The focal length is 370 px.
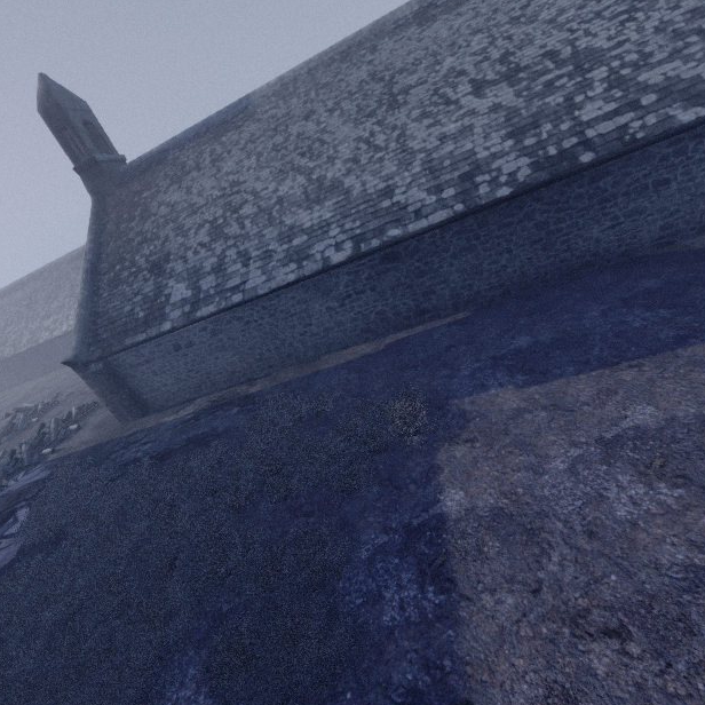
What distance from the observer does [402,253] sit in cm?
1084

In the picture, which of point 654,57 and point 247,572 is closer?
point 247,572

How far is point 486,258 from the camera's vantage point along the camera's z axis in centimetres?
1061

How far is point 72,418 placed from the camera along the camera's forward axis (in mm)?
18429

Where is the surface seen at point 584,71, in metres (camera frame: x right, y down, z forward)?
(6.21, -7.53, 9.82)

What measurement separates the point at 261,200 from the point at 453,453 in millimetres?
10763

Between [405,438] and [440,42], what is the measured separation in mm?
13009

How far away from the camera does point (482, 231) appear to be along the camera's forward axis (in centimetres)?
1028

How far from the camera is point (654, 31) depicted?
31.1 feet

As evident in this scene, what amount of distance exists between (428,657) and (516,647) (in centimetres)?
100

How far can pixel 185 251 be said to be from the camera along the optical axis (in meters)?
13.7

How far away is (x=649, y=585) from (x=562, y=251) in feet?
28.6

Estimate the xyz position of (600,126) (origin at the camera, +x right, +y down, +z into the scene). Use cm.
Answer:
(623, -568, 921)

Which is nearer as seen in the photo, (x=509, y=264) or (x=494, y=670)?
(x=494, y=670)

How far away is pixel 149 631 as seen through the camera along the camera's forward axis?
5.40 metres

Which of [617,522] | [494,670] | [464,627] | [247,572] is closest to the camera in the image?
[494,670]

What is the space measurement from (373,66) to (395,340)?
31.9ft

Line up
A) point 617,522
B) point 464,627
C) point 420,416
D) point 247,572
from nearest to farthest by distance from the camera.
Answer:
1. point 464,627
2. point 617,522
3. point 247,572
4. point 420,416

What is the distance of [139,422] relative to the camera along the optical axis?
14.6 meters

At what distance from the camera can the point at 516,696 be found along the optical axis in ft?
12.0

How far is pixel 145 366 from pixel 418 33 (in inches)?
606

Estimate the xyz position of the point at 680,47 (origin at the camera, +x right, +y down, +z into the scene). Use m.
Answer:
(8.12, -7.55, 9.07)

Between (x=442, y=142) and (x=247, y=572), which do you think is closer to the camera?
(x=247, y=572)
